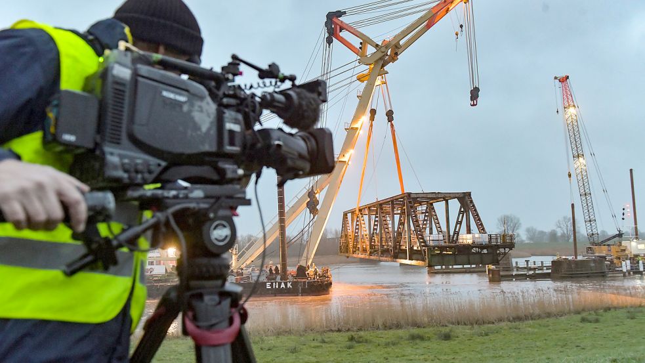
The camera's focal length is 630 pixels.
Depth estimate for the tripod, please.
Answer: 4.0 ft
Does the red tripod clamp measure wider than 0.2 ft across? Answer yes or no.
Answer: yes
Camera-to-black camera rig at (184, 125) range?
Answer: 3.9 ft
